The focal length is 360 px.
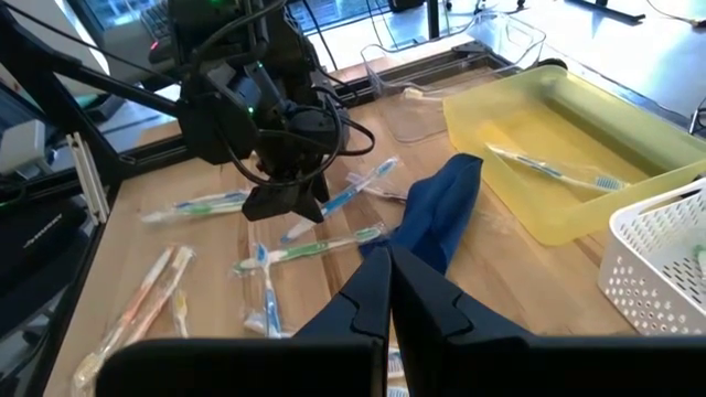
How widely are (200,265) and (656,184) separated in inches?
20.36

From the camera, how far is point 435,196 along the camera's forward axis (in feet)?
1.365

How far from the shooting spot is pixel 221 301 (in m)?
0.409

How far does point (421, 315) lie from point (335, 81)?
2.162 ft

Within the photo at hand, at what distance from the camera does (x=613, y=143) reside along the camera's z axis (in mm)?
461

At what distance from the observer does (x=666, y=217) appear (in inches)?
12.51

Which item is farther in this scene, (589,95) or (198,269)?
(589,95)

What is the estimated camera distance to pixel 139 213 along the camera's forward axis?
55.9 centimetres

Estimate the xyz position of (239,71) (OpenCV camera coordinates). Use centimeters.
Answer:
(-11.0, -11.6, 32.4)

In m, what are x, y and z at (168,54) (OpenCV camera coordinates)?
(-0.482, -0.360, 0.888)

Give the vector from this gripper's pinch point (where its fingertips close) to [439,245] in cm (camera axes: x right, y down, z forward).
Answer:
(7.3, 3.1, 27.0)

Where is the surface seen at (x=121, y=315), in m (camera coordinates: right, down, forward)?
(-0.282, 0.139, 0.418)

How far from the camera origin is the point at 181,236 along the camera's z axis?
1.646 ft

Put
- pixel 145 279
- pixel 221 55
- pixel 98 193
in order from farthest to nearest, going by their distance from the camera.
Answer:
pixel 98 193
pixel 145 279
pixel 221 55

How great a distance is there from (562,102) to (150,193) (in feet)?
2.203

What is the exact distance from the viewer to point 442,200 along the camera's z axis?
0.406m

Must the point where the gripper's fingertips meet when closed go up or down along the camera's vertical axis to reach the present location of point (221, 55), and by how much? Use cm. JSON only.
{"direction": "up", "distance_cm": 14.5}

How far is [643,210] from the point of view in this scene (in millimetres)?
304

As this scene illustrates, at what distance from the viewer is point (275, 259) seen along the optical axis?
433 mm

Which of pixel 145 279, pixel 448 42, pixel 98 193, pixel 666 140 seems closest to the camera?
pixel 666 140

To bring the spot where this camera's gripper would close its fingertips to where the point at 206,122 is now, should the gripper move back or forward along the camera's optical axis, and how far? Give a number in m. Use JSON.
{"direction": "forward", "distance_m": 0.179}

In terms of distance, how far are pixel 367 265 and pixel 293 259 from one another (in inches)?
14.15

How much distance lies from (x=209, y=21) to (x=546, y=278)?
1.312 ft

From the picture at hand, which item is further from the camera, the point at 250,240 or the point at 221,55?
the point at 250,240

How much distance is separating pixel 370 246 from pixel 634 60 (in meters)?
2.568

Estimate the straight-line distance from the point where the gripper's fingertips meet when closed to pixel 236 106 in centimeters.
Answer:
22.7
